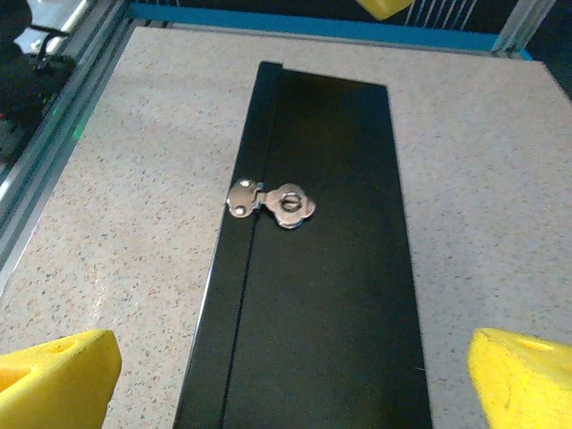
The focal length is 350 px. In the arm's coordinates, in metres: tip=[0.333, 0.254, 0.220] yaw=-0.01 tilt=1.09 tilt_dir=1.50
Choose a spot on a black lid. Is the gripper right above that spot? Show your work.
Black lid: pixel (313, 296)
Going straight down, the gripper lands at: (279, 378)
Gap right in the picture ≈ 0.013 m
Gap up in the picture ≈ 0.032 m
Picture right, in the arm's axes = (cos(yaw), sin(yaw)) = (cos(-0.01), sin(-0.01)) = (1.000, -0.010)
Picture up, in the arm's axes = (-sin(yaw), cos(yaw)) = (0.010, 1.000)
Move = gap right * picture right + gap up * picture up = 0.013 * (1.000, -0.010) + 0.032 * (0.010, 1.000) = (0.013, 0.032) m
New position = tip + move = (0.333, 0.254) + (0.013, 0.032) = (0.346, 0.286) m
Length of the move = sqrt(0.013^2 + 0.032^2) = 0.035 m
Lined up (within 0.02 m)? 0.035 >= 0.02, so no
